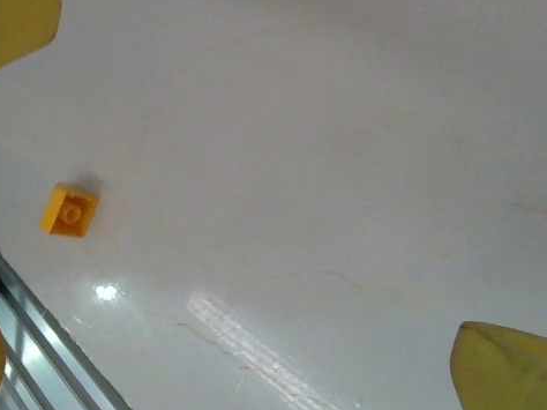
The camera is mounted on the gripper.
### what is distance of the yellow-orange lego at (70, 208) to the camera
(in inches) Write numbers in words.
twelve inches

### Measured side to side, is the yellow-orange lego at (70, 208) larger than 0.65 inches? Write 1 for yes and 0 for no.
1

